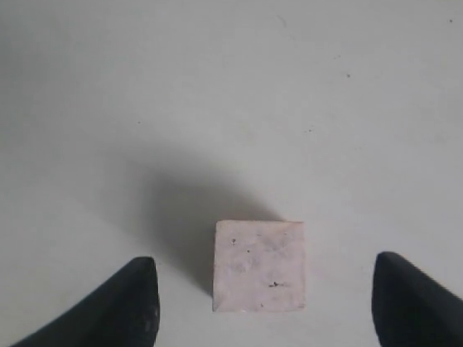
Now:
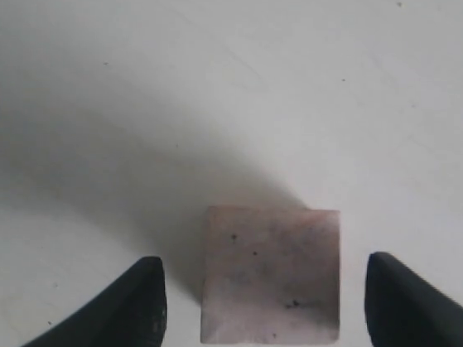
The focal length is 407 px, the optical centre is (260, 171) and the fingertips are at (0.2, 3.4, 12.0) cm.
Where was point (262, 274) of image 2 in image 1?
[253, 265]
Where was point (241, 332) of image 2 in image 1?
[239, 304]
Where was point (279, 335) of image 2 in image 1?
[265, 305]
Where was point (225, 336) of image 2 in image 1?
[228, 307]
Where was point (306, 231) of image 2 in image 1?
[282, 236]
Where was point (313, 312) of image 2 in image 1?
[287, 290]
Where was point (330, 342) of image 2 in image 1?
[299, 309]
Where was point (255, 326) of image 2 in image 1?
[248, 300]
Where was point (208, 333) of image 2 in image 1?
[217, 305]
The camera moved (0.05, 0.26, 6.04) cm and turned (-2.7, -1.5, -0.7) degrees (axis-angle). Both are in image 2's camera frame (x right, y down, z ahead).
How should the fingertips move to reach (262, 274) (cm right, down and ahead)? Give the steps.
Same point in image 1: (253, 265)
Lens distortion: small
With the camera's turn undone = (253, 265) rotated by (2.7, 1.5, 0.7) degrees = (263, 245)
Parallax in y = 245 - 274 = -29 px
Pixels from centre = 245 - 171 = 74 px
Depth = (focal length × move down - pixels from centre × move ahead) / parallax = (407 × 0.26 - 74 × 6.04) / (-29) = (105.82 - 446.96) / (-29) = -341.14 / (-29) = 11.8 cm
Right of the camera = (x - centre x) × depth / focal length = (262 - 260) × 11.8 / 407 = 0.1 cm
Down from the camera = (y - centre y) × depth / focal length = (274 - 171) × 11.8 / 407 = 3.0 cm
From the fingertips = (right, down, depth) - fingertips = (0.1, 3.0, 11.8) - (0.2, 3.4, 12.0) = (-0.1, -0.4, -0.2) cm
Is that point where the fingertips would close? yes
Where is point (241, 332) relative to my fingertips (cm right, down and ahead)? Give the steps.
Same point in image 1: (239, 304)
Lens distortion: small
With the camera's turn undone = (239, 304) rotated by (2.7, 1.5, 0.7) degrees = (248, 283)
Parallax in y = 283 - 332 = -49 px
Pixels from centre = 283 - 171 = 112 px
Depth = (focal length × move down - pixels from centre × move ahead) / parallax = (407 × 0.26 - 112 × 6.04) / (-49) = (105.82 - 676.48) / (-49) = -570.66 / (-49) = 11.6 cm
Right of the camera = (x - centre x) × depth / focal length = (241 - 260) × 11.6 / 407 = -0.5 cm
Down from the camera = (y - centre y) × depth / focal length = (332 - 171) × 11.6 / 407 = 4.6 cm
From the fingertips = (right, down, depth) - fingertips = (-0.5, 4.6, 11.6) - (0.2, 3.4, 12.0) = (-0.7, 1.2, -0.4) cm
Is that point where the fingertips would close? yes
